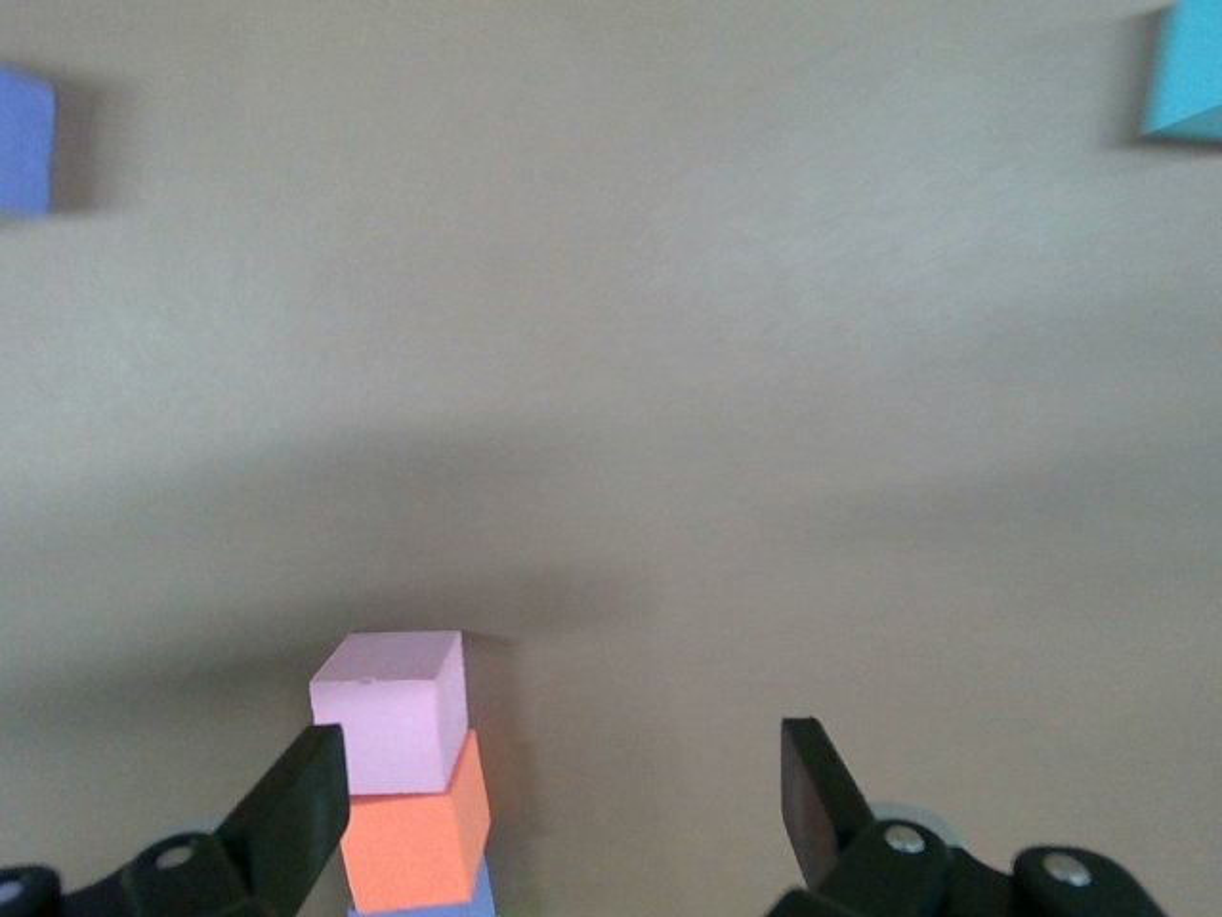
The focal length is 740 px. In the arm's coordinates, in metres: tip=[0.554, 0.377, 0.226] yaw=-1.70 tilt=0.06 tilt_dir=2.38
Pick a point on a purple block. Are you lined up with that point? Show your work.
Purple block: at (392, 688)
Going straight down, the gripper lands at: (605, 504)
Error right in the picture ≈ -0.096 m
Error up in the picture ≈ -0.069 m
Picture right, in the arm's axes = (cos(yaw), sin(yaw)) = (cos(-1.70), sin(-1.70)) = (-0.129, -0.992)
Picture up, in the arm's axes = (-sin(yaw), cos(yaw)) = (0.992, -0.129)
Move = error right · picture right + error up · picture up = -0.096 · (-0.129, -0.992) + (-0.069) · (0.992, -0.129) = (-0.056, 0.104) m
New position = tip + move = (0.554, 0.377) + (-0.056, 0.104) = (0.498, 0.481) m
Length of the move = √((-0.056)² + 0.104²) = 0.118 m
Lined up (within 0.02 m)? 0.118 ≥ 0.02, so no
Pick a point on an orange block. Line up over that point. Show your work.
Orange block: at (413, 849)
Going straight down, the gripper lands at: (605, 504)
Error right in the picture ≈ -0.088 m
Error up in the picture ≈ -0.145 m
Picture right, in the arm's axes = (cos(yaw), sin(yaw)) = (cos(-1.70), sin(-1.70)) = (-0.129, -0.992)
Picture up, in the arm's axes = (-sin(yaw), cos(yaw)) = (0.992, -0.129)
Move = error right · picture right + error up · picture up = -0.088 · (-0.129, -0.992) + (-0.145) · (0.992, -0.129) = (-0.132, 0.106) m
New position = tip + move = (0.554, 0.377) + (-0.132, 0.106) = (0.422, 0.483) m
Length of the move = √((-0.132)² + 0.106²) = 0.169 m
Lined up already (within 0.02 m)? 0.169 ≥ 0.02, so no
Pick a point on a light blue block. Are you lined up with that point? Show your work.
Light blue block: at (31, 134)
Going straight down, the gripper lands at: (605, 504)
Error right in the picture ≈ -0.269 m
Error up in the picture ≈ 0.187 m
Picture right, in the arm's axes = (cos(yaw), sin(yaw)) = (cos(-1.70), sin(-1.70)) = (-0.129, -0.992)
Picture up, in the arm's axes = (-sin(yaw), cos(yaw)) = (0.992, -0.129)
Move = error right · picture right + error up · picture up = -0.269 · (-0.129, -0.992) + 0.187 · (0.992, -0.129) = (0.220, 0.243) m
New position = tip + move = (0.554, 0.377) + (0.220, 0.243) = (0.774, 0.620) m
Length of the move = √(0.220² + 0.243²) = 0.328 m
Lined up (within 0.02 m)? 0.328 ≥ 0.02, so no
